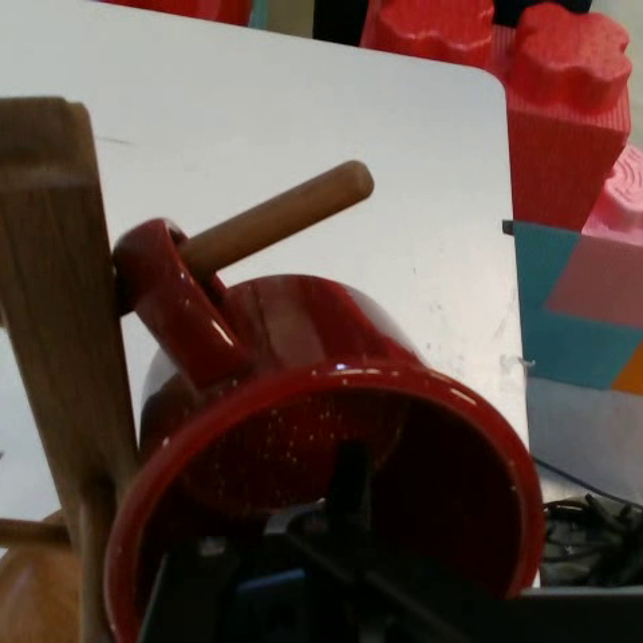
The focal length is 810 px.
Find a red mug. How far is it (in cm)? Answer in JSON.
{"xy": [288, 365], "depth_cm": 16.6}
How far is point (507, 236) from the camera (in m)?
0.589
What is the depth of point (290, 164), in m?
0.599
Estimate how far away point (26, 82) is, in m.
0.604
